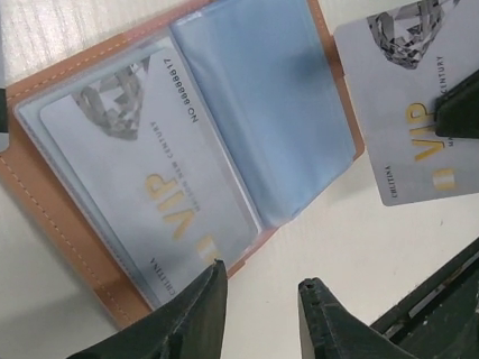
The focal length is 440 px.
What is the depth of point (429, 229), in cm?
31.9
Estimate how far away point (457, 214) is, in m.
0.35
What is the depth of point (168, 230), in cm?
16.7
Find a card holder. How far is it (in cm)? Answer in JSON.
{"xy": [173, 143], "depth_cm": 16.1}
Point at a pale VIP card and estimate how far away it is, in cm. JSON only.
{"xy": [136, 136], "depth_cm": 15.1}
